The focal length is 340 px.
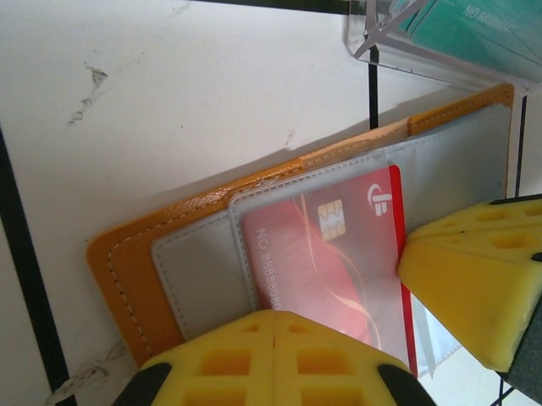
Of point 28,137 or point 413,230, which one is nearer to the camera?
point 28,137

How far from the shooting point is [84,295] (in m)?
0.07

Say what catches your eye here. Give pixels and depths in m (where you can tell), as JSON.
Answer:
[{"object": "red plastic credit card", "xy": [326, 255], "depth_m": 0.098}, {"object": "flat orange-tan folding card holder", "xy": [128, 265], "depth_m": 0.075}, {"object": "clear sleeve", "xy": [246, 207]}, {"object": "white tiled table", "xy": [170, 94], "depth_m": 0.076}]

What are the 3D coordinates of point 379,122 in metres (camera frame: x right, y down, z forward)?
(0.037, -0.027, 0.111)

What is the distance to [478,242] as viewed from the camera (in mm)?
95

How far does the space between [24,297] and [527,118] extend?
0.676 feet

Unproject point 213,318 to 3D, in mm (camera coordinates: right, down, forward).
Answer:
(-14, 30, 87)

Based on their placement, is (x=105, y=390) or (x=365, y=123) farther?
(x=365, y=123)

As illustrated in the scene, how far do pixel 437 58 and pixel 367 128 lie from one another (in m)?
0.04

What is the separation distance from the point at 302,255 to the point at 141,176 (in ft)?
0.15

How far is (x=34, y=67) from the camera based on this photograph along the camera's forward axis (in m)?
0.06

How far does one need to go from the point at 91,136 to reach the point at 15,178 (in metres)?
0.02

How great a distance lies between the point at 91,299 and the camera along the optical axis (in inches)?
2.94

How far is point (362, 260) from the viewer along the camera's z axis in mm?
105

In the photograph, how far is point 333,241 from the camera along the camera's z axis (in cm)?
9.8

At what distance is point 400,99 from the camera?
0.11 metres

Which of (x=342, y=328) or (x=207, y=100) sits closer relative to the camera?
(x=207, y=100)

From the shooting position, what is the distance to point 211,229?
0.08 meters
